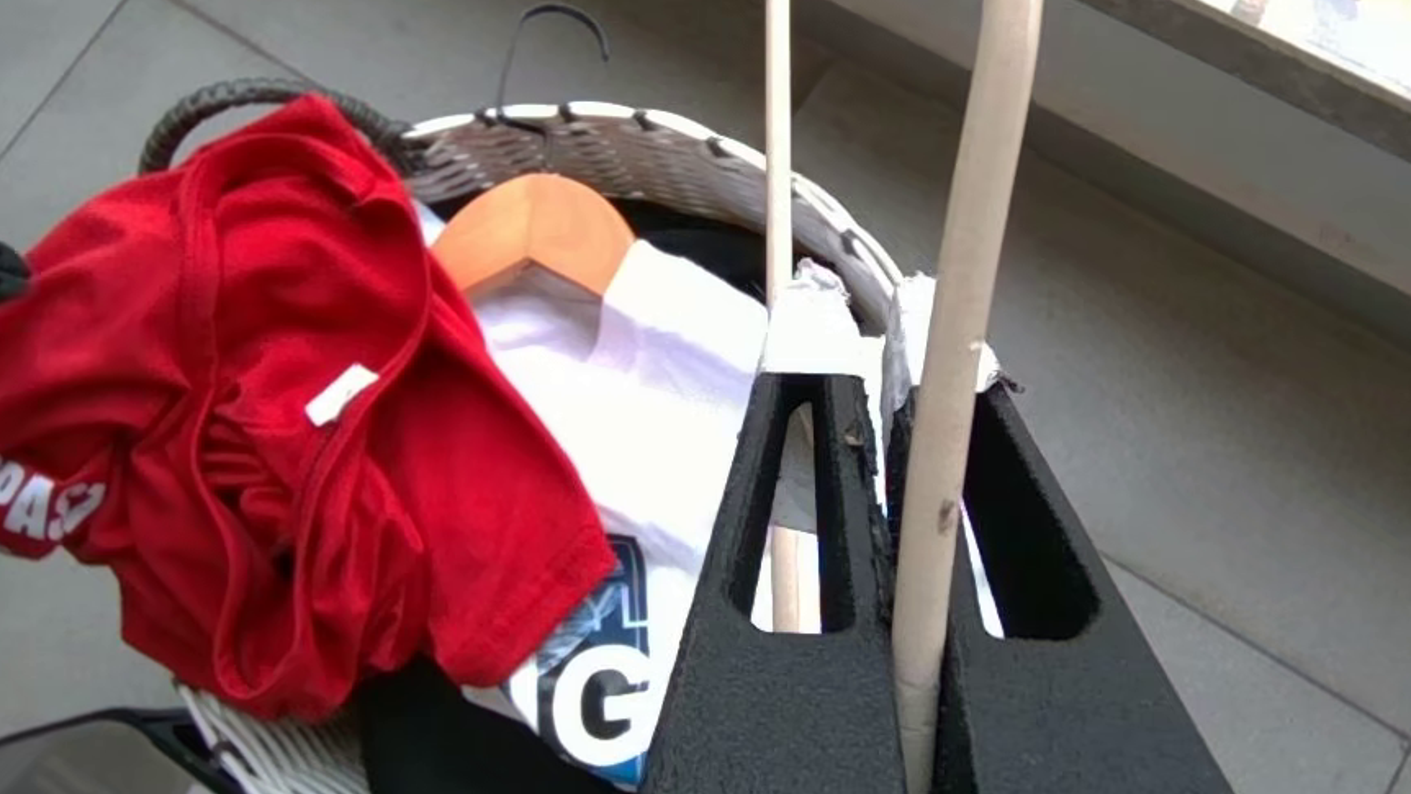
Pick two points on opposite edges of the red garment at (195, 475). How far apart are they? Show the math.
Real size ≈ 21.9 cm
Endpoints: (50, 233), (335, 707)
Size in pixels = √((335 − 50)² + (707 − 233)²) = 553 px
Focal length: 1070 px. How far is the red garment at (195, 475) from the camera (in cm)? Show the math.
Depth = focal length × real size ÷ size in pixels = 1070 × 21.9 ÷ 553 = 42.4 cm
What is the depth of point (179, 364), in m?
0.419
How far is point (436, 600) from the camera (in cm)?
42.6
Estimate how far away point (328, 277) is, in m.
0.435
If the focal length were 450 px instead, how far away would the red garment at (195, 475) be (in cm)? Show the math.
Depth = focal length × real size ÷ size in pixels = 450 × 21.9 ÷ 553 = 17.8 cm
